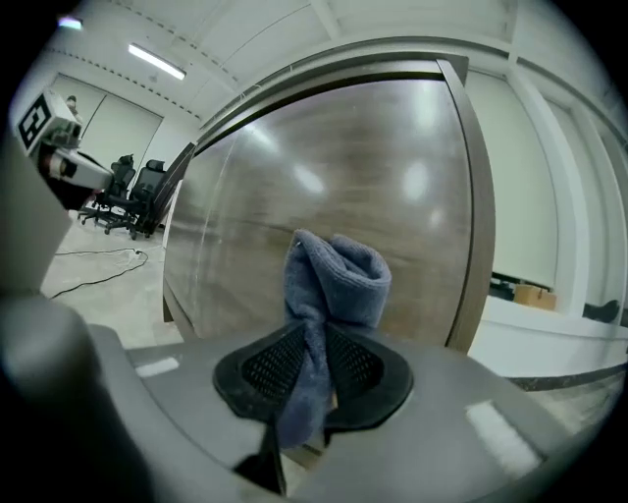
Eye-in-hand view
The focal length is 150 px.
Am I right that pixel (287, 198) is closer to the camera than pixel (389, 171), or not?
no
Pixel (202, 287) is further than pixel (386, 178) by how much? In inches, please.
4.3
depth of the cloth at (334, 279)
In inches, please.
3.7
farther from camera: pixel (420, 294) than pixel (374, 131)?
no
